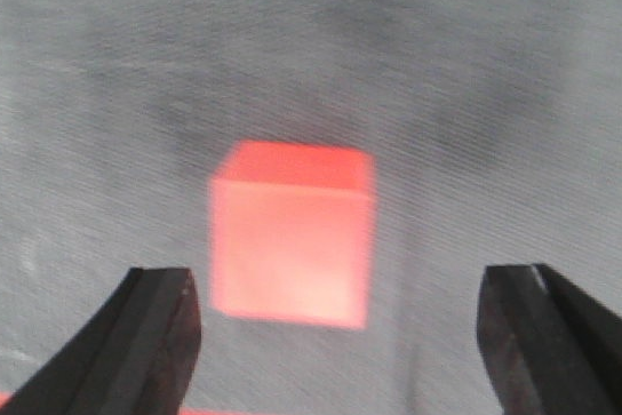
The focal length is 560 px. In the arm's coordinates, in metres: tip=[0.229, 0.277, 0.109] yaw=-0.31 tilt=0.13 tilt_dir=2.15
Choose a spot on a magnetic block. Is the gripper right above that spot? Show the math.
Magnetic block: at (292, 206)
Where the gripper would land: (337, 264)
Gap right in the image: about -0.011 m
Gap up in the image: about 0.013 m
Image right, in the arm's axes = (cos(yaw), sin(yaw)) = (cos(-0.31), sin(-0.31)) = (0.952, -0.305)
Image up, in the arm's axes = (-sin(yaw), cos(yaw)) = (0.305, 0.952)
Move = gap right * image right + gap up * image up = -0.011 * (0.952, -0.305) + 0.013 * (0.305, 0.952) = (-0.007, 0.016) m
Goal = tip + move = (0.229, 0.277) + (-0.007, 0.016) = (0.222, 0.293) m
Distance to move = sqrt((-0.007)^2 + 0.016^2) = 0.017 m
Lined up (within 0.02 m)? 0.017 < 0.02, so yes
